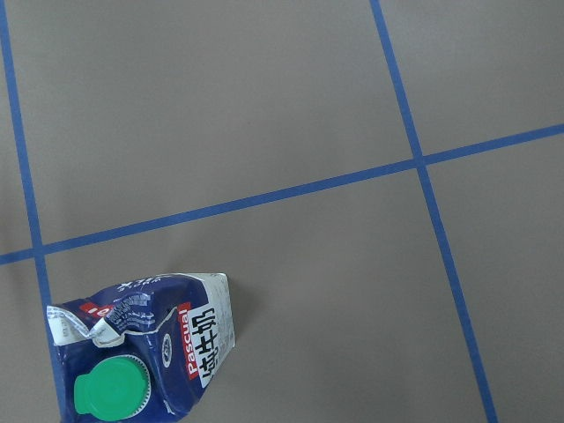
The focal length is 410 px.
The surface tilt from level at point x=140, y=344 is 42°.
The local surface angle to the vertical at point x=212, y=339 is 6°.
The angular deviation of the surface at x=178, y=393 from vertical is 2°.
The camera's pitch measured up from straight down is 7°.
